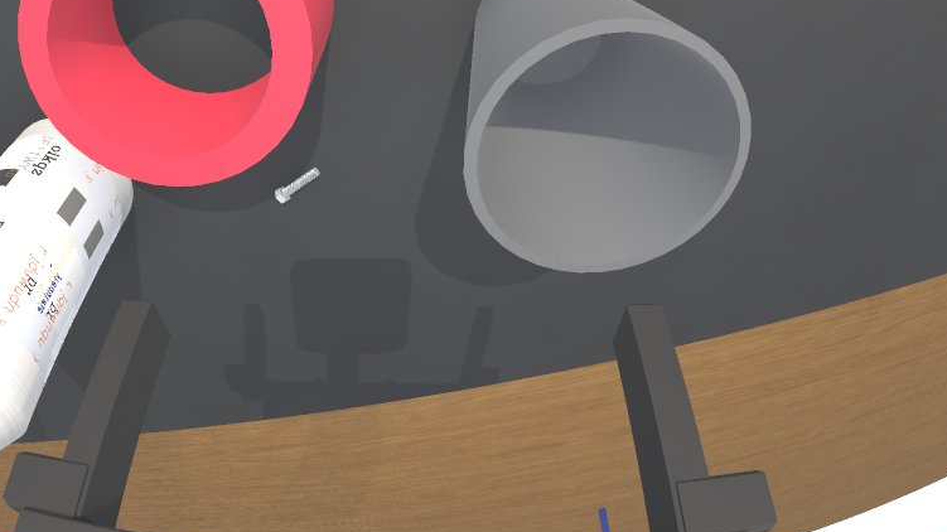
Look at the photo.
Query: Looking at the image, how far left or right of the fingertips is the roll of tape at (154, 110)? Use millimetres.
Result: Left by 94 millimetres.
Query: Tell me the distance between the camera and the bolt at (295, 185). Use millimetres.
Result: Approximately 231 millimetres.
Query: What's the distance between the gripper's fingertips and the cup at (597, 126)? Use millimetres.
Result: Approximately 110 millimetres.
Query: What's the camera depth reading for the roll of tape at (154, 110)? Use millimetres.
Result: Approximately 183 millimetres.
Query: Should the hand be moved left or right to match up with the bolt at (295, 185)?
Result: Left.
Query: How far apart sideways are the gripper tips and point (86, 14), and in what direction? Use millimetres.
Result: Left by 111 millimetres.
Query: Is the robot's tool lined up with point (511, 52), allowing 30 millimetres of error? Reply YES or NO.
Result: NO.
